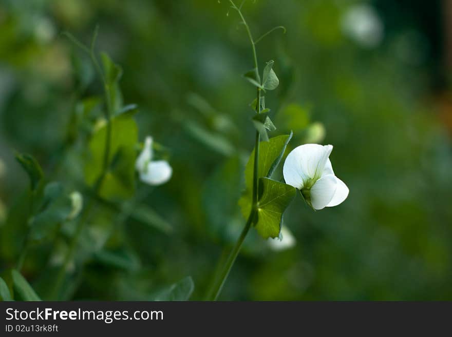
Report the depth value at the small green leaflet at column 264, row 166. 363 millimetres
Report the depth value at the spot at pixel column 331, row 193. 359 millimetres
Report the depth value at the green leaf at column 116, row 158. 428 millimetres
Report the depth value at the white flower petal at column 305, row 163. 363 millimetres
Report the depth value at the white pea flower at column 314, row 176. 367 millimetres
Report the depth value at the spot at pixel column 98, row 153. 432 millimetres
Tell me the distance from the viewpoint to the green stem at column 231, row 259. 356 millimetres
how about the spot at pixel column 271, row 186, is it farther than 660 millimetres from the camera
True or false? false
